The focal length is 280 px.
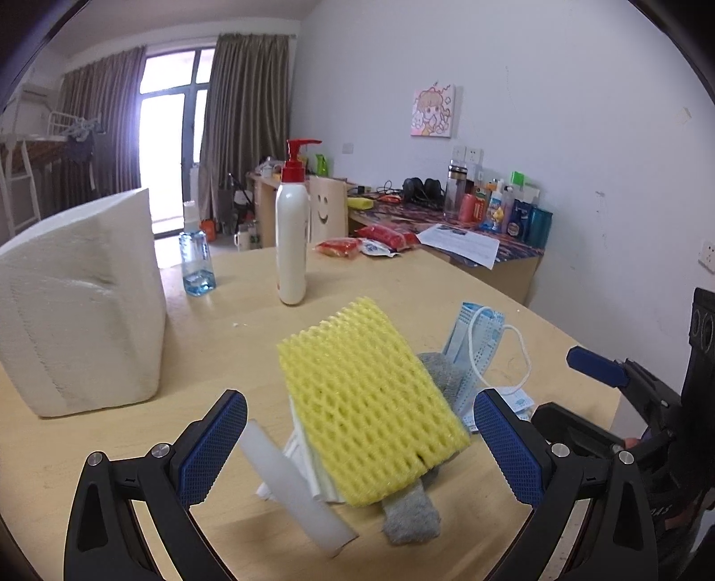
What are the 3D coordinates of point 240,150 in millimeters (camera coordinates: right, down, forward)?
(-1450, -1958, 2702)

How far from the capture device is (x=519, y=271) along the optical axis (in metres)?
0.78

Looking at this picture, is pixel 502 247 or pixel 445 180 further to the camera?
pixel 445 180

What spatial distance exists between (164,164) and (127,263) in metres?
3.66

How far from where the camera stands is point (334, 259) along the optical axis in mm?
477

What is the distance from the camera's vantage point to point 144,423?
0.16 metres

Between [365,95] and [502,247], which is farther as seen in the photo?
[365,95]

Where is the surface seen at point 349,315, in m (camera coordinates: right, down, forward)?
(-0.006, 0.002, 0.169)

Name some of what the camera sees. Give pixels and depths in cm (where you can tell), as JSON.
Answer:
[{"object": "yellow foam net", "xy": [368, 397]}, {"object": "small clear spray bottle", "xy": [196, 255]}, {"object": "tall white pump bottle", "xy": [291, 232], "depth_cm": 29.1}, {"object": "pale wooden table", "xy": [446, 286], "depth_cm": 43.1}, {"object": "blocky white foam box", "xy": [80, 304]}, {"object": "blue face masks", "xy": [474, 353]}]

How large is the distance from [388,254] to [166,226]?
3562 millimetres

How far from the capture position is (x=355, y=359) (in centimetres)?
14.4

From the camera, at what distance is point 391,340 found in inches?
5.91

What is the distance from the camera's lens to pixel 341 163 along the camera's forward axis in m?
1.99

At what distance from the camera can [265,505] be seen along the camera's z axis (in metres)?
0.13

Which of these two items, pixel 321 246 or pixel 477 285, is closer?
pixel 477 285

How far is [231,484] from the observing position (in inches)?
5.43

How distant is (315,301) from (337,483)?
0.26 metres

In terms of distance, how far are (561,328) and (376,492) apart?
105.8 centimetres
